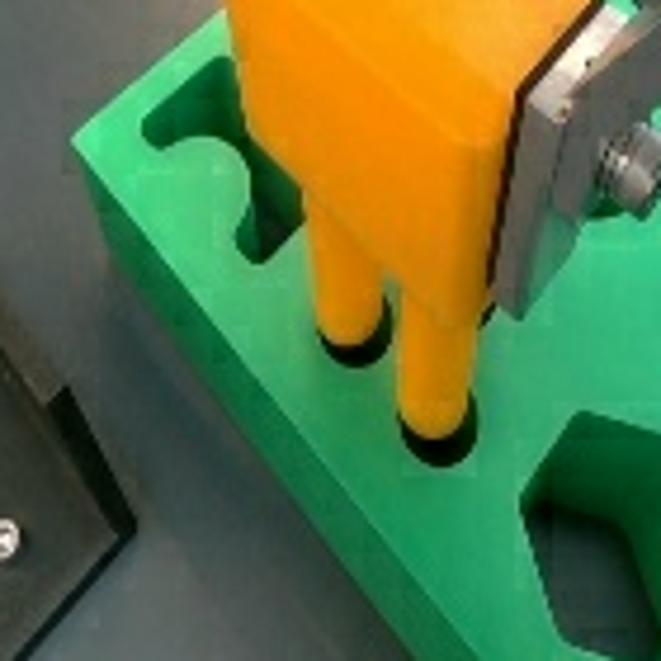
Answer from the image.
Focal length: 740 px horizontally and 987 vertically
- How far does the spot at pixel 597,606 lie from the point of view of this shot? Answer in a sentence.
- The camera's distance to the spot at pixel 597,606 comes out to 22.8 centimetres.
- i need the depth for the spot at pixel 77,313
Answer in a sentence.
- The camera sees the spot at pixel 77,313 at a depth of 27.3 centimetres.
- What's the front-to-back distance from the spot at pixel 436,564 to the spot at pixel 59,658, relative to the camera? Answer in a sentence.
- Depth-wise, the spot at pixel 59,658 exceeds the spot at pixel 436,564 by 4.1 centimetres.
